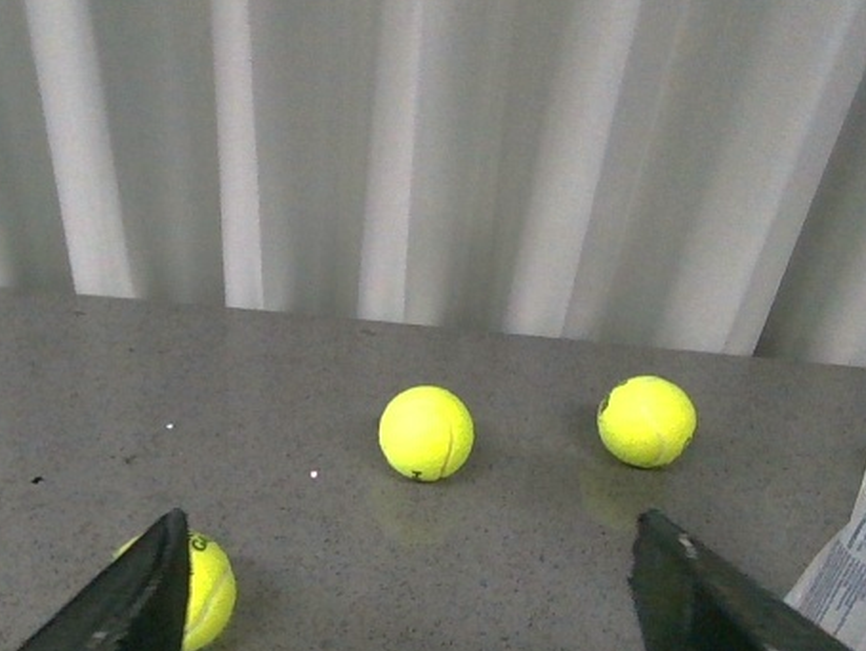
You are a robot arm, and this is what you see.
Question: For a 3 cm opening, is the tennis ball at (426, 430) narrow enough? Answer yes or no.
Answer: no

